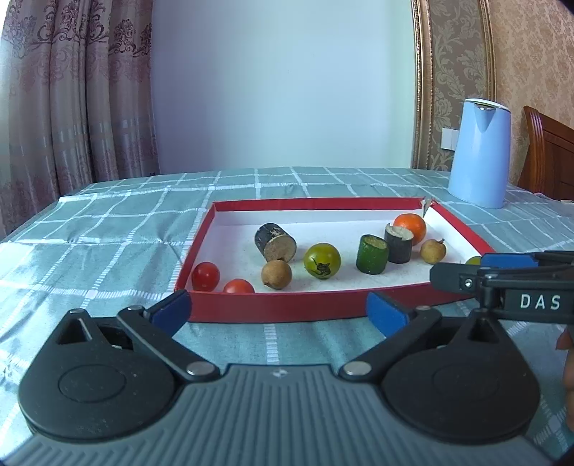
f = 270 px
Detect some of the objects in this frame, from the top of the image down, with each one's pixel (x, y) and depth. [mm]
1. light blue kettle: [479, 176], 439 mm
2. red and white tray: [224, 237], 322 mm
3. dark cut vegetable piece: [399, 239], 259 mm
4. dark cut vegetable piece: [272, 241], 253 mm
5. green round fruit: [322, 260], 234 mm
6. red cherry tomato: [205, 276], 221 mm

